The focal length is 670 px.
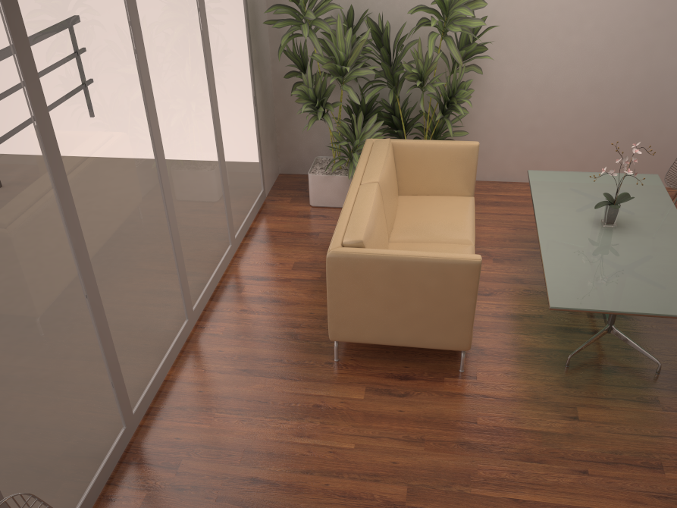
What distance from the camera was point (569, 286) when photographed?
387 centimetres

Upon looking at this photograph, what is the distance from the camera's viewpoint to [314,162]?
624cm

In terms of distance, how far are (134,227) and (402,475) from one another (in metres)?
1.94

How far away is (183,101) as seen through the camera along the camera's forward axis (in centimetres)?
424

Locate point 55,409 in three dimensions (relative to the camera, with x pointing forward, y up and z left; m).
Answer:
(2.89, -0.69, 1.26)

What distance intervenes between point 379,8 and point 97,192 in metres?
3.54

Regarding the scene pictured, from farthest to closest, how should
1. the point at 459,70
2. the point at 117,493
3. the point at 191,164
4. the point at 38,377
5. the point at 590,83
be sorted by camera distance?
1. the point at 590,83
2. the point at 459,70
3. the point at 191,164
4. the point at 117,493
5. the point at 38,377

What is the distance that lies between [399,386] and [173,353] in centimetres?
144

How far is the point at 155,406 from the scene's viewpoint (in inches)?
153

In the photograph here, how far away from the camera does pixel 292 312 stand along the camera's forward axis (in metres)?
4.69

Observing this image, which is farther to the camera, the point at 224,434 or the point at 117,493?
the point at 224,434

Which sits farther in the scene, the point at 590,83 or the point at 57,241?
the point at 590,83

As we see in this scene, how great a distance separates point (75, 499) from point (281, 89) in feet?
14.2

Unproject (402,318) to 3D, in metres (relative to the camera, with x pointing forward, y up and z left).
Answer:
(3.95, -0.38, -0.38)

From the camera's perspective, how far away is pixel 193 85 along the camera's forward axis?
439 centimetres

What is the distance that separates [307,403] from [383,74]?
3073 mm

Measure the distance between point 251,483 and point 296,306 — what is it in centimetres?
162

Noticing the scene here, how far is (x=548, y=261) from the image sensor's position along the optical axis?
13.5 ft

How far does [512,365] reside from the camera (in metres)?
4.14

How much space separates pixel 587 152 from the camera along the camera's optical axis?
6.21m

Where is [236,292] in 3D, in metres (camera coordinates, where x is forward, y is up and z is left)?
(4.93, -0.28, 0.76)

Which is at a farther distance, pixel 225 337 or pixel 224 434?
pixel 225 337

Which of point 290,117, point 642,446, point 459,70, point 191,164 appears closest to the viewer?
point 642,446
